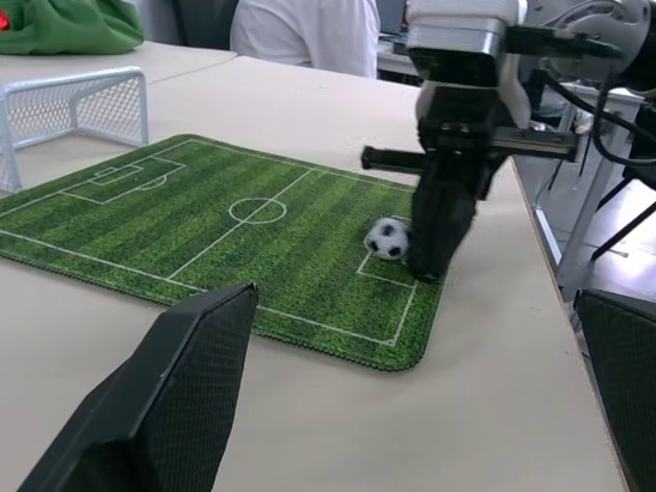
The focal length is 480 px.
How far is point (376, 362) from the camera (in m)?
0.204
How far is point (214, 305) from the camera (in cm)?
8.0
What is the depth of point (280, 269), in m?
0.249
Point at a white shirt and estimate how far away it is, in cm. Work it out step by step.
Pixel: (304, 25)
Edges: (231, 24), (379, 31)
Apparent size = sqrt((379 - 231)^2 + (31 - 24)^2) = 148 px
Actual size: about 30.4 cm
Depth = focal length * actual size / apparent size = 480 * 30.4 / 148 = 98.6 cm
